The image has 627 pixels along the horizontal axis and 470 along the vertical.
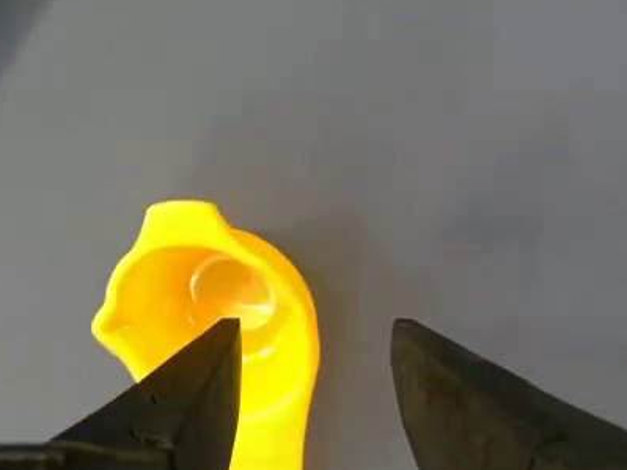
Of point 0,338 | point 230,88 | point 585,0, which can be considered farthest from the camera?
point 0,338

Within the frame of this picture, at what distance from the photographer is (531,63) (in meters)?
0.104

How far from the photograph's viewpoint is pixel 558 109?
0.106 metres

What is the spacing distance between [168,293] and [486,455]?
0.087 m

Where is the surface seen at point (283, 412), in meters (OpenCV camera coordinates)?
(-0.008, 0.045, 0.127)

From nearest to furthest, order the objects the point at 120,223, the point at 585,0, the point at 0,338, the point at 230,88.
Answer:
1. the point at 585,0
2. the point at 230,88
3. the point at 120,223
4. the point at 0,338

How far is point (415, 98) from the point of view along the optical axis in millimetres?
111

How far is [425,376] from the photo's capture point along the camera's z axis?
8.7 centimetres

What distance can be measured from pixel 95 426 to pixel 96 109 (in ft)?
0.307

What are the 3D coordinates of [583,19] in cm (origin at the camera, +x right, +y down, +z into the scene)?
(5.0, -4.0, 10.0)

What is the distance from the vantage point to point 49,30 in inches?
4.84

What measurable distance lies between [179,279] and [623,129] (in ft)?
0.339

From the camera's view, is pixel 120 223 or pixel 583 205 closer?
pixel 583 205

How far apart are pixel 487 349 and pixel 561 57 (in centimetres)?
6.9

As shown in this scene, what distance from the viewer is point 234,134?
0.123 meters

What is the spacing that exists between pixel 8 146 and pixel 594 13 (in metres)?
0.145

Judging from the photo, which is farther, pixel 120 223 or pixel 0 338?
pixel 0 338

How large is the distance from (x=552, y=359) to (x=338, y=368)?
0.054 m

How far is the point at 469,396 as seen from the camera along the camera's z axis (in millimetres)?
74

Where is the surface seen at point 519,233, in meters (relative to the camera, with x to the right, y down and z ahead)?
(0.045, 0.000, 0.117)

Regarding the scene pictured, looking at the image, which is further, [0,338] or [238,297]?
[0,338]

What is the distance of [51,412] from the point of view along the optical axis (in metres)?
0.180

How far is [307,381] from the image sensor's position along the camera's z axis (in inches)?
4.84
